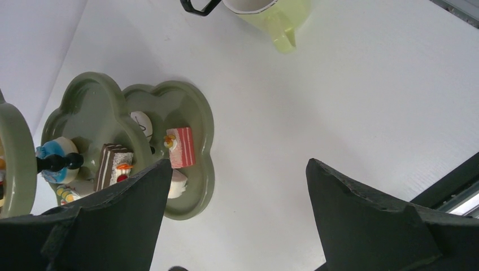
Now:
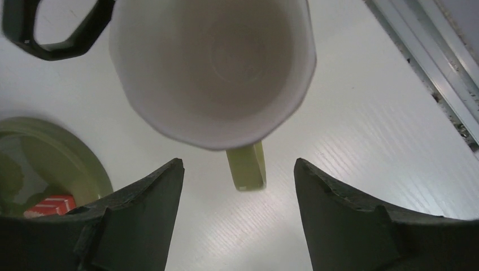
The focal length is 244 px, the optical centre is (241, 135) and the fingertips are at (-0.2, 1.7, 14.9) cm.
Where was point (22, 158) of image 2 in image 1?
[166, 105]
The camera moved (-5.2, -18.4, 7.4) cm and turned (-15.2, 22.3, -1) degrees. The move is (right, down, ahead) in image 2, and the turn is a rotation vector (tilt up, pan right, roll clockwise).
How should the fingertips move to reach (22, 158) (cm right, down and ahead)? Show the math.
In image 1: (166, 105)
Lens distortion: small
Corrected for the turn = (166, 105) rotated by (15.2, -22.3, 1) degrees = (28, 15)
Shift in y = 15 - 158 = -143 px
Pixels from centre = 15 - 135 = -120 px
Depth = (focal length * move down - pixels from centre * move ahead) / shift = (244 * (-18.4) - (-120) * 7.4) / (-143) = (-4489.6 - (-888)) / (-143) = -3601.6 / (-143) = 25.2 cm
Right of the camera ≈ -22.9 cm
Down from the camera ≈ 2.4 cm
Offset = (right, down, depth) - fingertips = (-22.9, 2.4, 25.2) - (-0.2, 1.7, 14.9) = (-22.7, 0.7, 10.3) cm
Between the fingers? no
